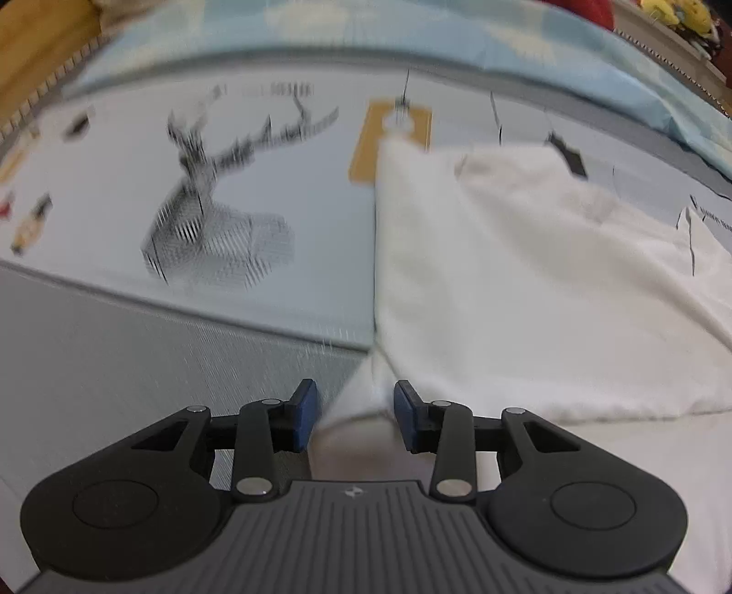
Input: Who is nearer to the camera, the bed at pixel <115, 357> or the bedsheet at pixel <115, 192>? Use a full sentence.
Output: Between the bed at pixel <115, 357> and the bedsheet at pixel <115, 192>, the one that comes first in depth is the bed.
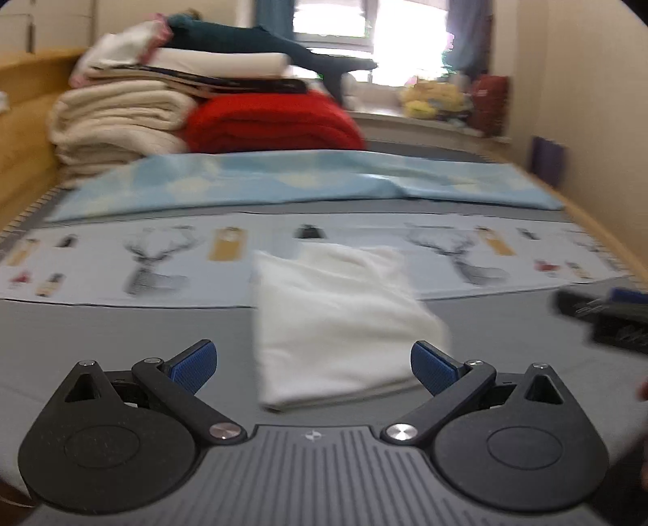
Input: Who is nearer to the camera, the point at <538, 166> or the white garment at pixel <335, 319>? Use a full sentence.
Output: Between the point at <538, 166> and the white garment at pixel <335, 319>, the one that comes first in depth is the white garment at pixel <335, 319>.
